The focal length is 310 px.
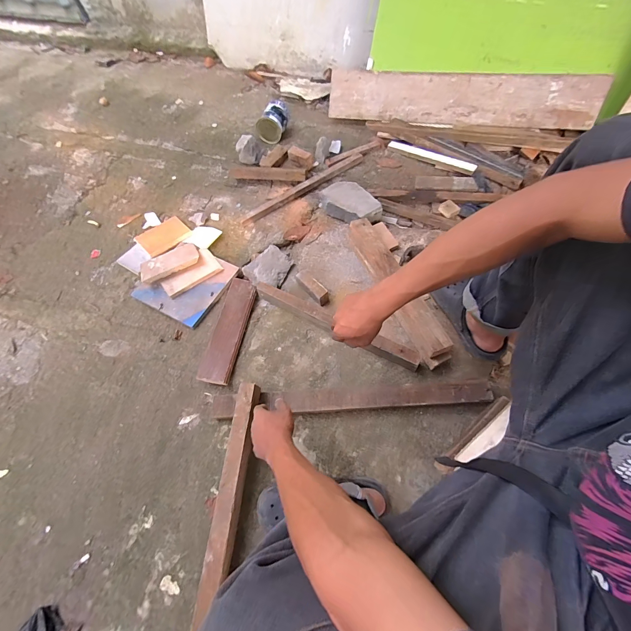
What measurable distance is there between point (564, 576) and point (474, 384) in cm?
51.0

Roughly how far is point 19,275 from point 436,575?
142.8cm

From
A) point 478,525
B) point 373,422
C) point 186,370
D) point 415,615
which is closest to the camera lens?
point 415,615

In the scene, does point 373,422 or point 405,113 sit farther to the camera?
point 405,113

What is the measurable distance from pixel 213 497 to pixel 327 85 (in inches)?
67.80

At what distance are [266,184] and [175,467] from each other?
1.015 meters

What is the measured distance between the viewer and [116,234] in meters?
1.130

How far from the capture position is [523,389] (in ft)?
1.391

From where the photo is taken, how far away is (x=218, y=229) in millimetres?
1107

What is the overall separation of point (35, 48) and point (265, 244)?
2.109 m

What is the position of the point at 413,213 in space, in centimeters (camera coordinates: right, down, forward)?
(34.4, -35.8, 107.4)

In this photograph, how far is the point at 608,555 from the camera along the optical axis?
0.224m

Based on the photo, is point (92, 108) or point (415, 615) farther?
point (92, 108)

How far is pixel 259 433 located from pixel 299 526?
0.263 metres

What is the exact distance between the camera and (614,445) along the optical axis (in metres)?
0.313

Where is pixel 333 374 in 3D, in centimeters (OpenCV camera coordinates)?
(5.0, 16.3, 84.7)

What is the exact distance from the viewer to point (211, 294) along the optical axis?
3.158 feet

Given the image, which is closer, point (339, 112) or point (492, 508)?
point (492, 508)

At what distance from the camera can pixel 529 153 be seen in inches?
47.17

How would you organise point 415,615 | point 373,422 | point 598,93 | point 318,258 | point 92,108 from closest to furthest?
point 415,615
point 373,422
point 318,258
point 598,93
point 92,108

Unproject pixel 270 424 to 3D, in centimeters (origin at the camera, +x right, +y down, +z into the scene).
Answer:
(-7.8, 18.9, 53.3)

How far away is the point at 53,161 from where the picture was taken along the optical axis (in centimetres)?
136.9

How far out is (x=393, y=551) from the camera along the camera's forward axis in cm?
25.1
